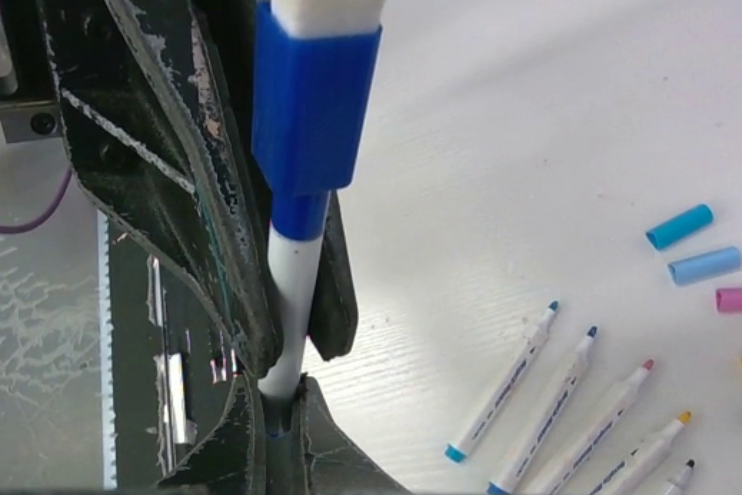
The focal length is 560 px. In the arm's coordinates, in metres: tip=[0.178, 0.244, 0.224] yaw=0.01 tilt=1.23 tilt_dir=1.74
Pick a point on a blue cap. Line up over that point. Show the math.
Blue cap: pixel (315, 108)
Going straight down, the gripper lands at: (433, 447)
Offset right in the image ≈ 0.041 m (measured in the arm's xy plane; from this camera angle, the point appears left of the landing spot)
Offset up in the image ≈ 0.018 m
Image right, in the arm's axes = (cos(yaw), sin(yaw)) = (cos(0.01), sin(0.01)) = (1.000, 0.010)
Image up, in the arm's axes = (-sin(yaw), cos(yaw)) = (-0.010, 1.000)
Move = offset right × image right + offset up × image up = 0.041 × (1.000, 0.010) + 0.018 × (-0.010, 1.000) = (0.041, 0.018) m
Target = tip + move = (0.178, 0.244) + (0.041, 0.018) = (0.219, 0.262) m
Length of the move = √(0.041² + 0.018²) = 0.045 m
Lined up before moving (within 0.02 m)? 0.045 ≥ 0.02, so no
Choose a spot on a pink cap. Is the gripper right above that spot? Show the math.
Pink cap: pixel (729, 299)
Going straight down, the gripper lands at: (433, 447)
Offset right in the image ≈ 0.160 m
Offset up in the image ≈ 0.068 m
Image right, in the arm's axes = (cos(yaw), sin(yaw)) = (cos(0.01), sin(0.01)) = (1.000, 0.010)
Image up, in the arm's axes = (-sin(yaw), cos(yaw)) = (-0.010, 1.000)
Move = offset right × image right + offset up × image up = 0.160 × (1.000, 0.010) + 0.068 × (-0.010, 1.000) = (0.159, 0.070) m
Target = tip + move = (0.178, 0.244) + (0.159, 0.070) = (0.337, 0.314) m
Length of the move = √(0.159² + 0.070²) = 0.174 m
Lined up (within 0.02 m)? 0.174 ≥ 0.02, so no
